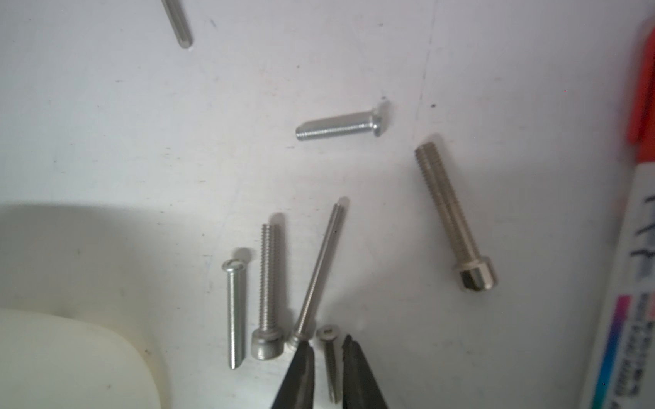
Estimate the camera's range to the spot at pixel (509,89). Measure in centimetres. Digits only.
9.2
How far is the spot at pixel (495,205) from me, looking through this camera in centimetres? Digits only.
9.2
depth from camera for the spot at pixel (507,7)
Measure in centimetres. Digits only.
9.2
